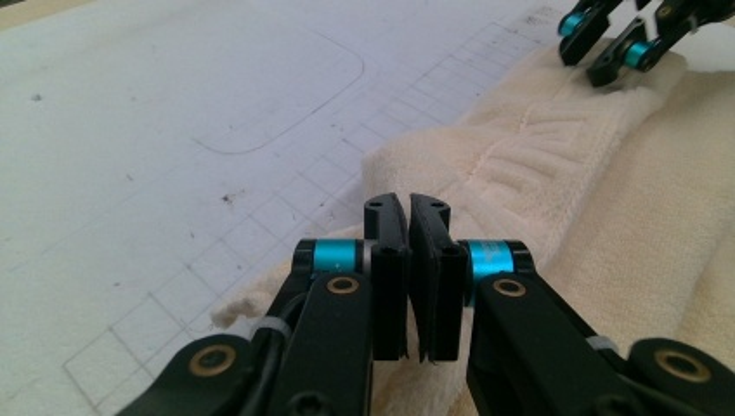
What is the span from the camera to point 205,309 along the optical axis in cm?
17.0

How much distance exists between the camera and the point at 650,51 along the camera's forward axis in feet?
0.744

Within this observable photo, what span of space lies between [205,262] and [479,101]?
21.5cm

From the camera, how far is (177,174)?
21.4cm

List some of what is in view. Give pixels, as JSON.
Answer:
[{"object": "towel", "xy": [607, 217]}]

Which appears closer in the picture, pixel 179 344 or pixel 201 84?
pixel 179 344

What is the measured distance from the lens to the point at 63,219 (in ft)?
0.627

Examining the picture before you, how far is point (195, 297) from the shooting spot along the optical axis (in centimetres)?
17.3

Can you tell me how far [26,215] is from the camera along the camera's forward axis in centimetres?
19.1

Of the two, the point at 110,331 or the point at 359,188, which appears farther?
the point at 359,188

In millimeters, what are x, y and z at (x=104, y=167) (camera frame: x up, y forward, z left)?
(23, 213, 150)

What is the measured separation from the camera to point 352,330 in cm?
6.1

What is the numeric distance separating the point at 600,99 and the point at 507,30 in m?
0.145

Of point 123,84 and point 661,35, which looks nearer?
point 661,35

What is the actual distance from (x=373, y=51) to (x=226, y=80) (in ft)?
0.392

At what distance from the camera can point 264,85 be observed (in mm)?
269

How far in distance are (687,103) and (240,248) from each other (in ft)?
1.007

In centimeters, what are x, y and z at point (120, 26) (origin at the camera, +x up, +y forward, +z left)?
(14.5, 29.8, 19.7)
